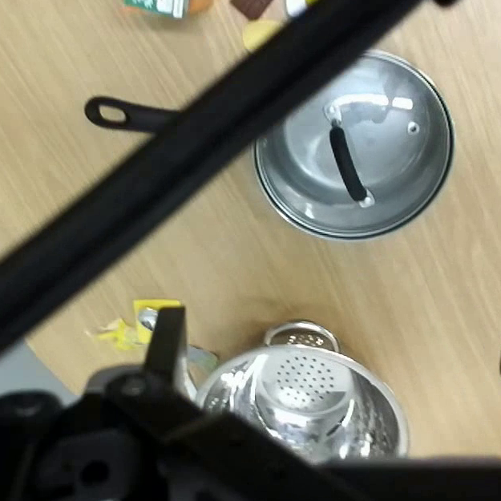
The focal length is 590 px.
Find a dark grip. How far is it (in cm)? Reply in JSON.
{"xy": [341, 149], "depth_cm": 46.9}
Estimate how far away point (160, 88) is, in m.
0.626
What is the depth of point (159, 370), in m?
0.126
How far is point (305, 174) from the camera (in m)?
0.626
